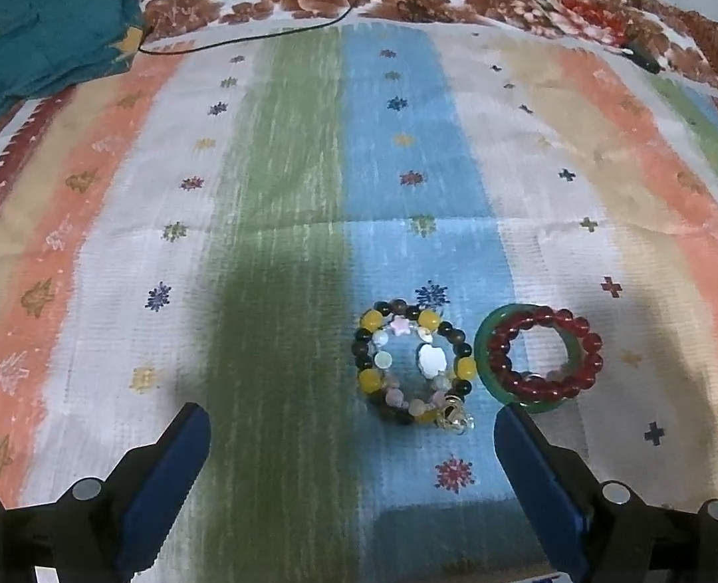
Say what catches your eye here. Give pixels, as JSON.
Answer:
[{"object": "glossy red bead bracelet", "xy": [544, 355]}, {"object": "smooth green bangle", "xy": [488, 357]}, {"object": "crumpled teal garment", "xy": [46, 30]}]

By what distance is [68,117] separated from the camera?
1.340ft

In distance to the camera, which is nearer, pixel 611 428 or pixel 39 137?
pixel 611 428

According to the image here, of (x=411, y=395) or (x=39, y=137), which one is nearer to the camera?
(x=411, y=395)

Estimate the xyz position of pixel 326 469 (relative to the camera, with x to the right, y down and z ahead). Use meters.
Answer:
(-0.017, 0.096, 0.206)

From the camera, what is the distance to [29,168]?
1.175 ft

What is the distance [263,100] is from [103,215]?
0.666 ft

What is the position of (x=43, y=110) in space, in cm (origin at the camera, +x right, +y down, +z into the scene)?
(-46.9, -27.5, 43.1)

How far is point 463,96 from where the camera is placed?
402mm

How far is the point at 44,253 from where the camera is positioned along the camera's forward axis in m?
0.29

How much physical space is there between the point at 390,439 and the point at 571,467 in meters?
0.15

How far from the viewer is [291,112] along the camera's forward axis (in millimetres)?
381

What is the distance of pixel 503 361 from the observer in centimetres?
23.9

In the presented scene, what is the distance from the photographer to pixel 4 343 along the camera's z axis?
0.780ft

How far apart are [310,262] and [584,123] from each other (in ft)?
1.17

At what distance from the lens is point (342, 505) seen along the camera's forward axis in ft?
0.64

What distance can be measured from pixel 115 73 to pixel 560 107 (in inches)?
23.90

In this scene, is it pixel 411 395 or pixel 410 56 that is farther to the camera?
pixel 410 56
